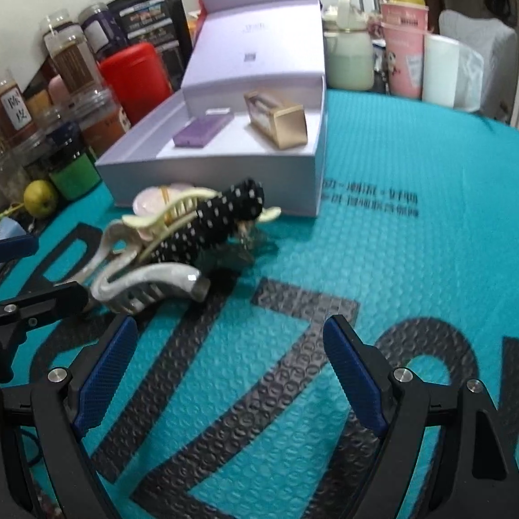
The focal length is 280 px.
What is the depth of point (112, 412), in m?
0.143
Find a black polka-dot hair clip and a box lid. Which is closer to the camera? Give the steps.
Black polka-dot hair clip: at (219, 215), depth ≈ 15.9 cm
Box lid: at (262, 25), depth ≈ 36.5 cm
Depths: 15.9 < 36.5
Answer: black polka-dot hair clip
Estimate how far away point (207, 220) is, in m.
0.164
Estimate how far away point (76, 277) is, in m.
0.186
